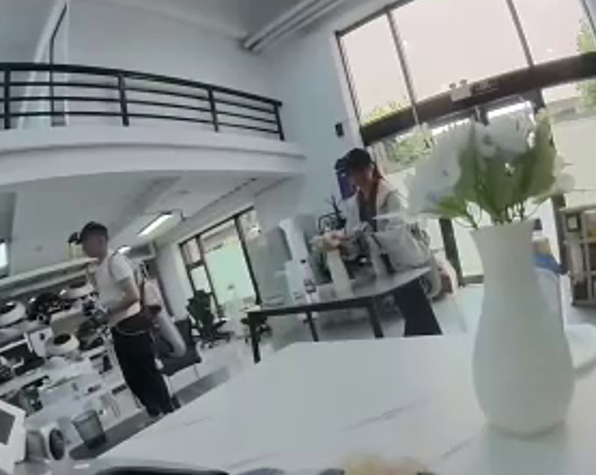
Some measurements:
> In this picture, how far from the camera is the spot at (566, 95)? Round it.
3.1 meters
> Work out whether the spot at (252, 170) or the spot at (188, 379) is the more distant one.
the spot at (252, 170)
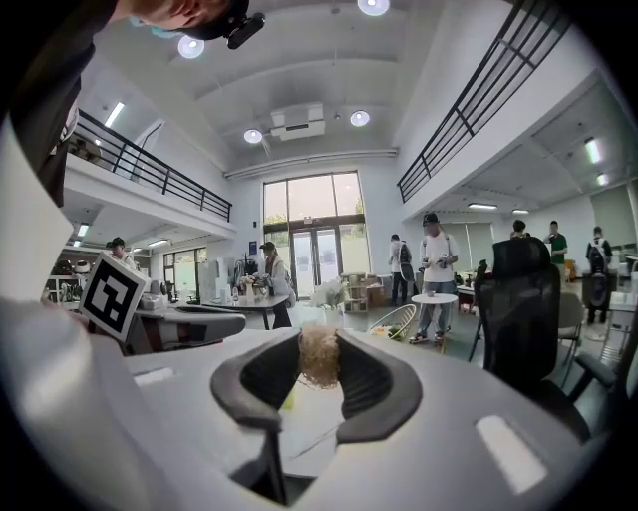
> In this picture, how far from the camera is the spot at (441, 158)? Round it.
2.4 meters
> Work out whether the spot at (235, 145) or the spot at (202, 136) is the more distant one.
the spot at (235, 145)
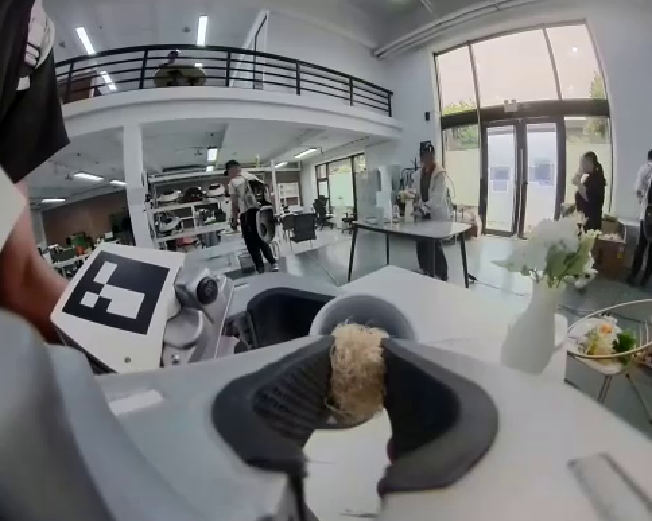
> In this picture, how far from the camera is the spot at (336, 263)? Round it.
3.4 meters
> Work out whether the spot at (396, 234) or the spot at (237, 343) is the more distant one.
the spot at (396, 234)
